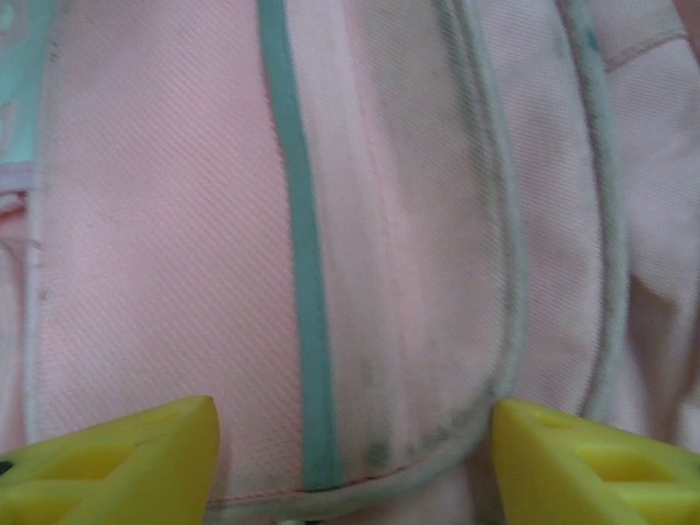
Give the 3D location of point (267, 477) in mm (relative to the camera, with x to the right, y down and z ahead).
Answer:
(-18, 47, 94)

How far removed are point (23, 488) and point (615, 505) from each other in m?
0.079

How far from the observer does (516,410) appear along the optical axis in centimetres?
8.4

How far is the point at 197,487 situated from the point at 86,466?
0.068 ft

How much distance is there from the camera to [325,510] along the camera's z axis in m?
0.093

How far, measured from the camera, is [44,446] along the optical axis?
0.070 m

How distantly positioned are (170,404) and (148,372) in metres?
0.029

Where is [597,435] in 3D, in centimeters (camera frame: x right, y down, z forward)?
(4.3, 2.9, 7.4)

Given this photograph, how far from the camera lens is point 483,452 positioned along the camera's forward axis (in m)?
0.094

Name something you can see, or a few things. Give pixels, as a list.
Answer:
- teal strip [298,219]

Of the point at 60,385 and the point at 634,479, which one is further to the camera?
the point at 60,385

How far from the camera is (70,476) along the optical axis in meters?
0.068

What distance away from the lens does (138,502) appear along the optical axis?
0.061 metres

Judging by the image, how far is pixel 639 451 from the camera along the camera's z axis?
0.229 feet

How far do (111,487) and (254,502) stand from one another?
0.042 meters

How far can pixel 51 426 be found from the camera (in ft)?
0.420
